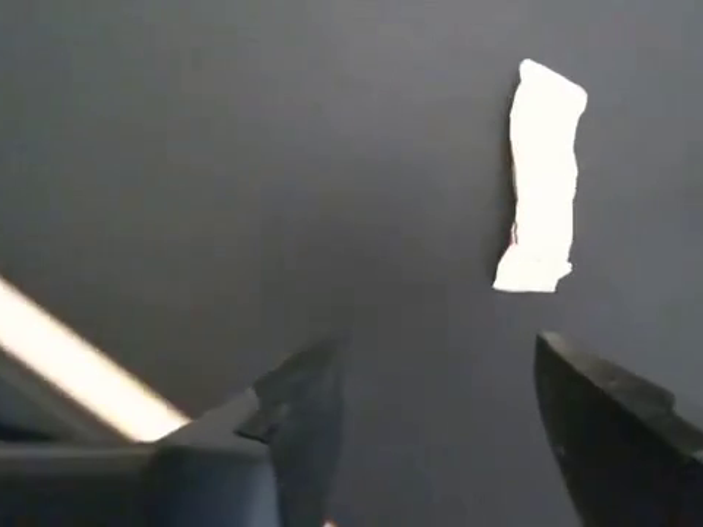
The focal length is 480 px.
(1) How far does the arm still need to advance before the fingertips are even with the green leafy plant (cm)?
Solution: green leafy plant not found
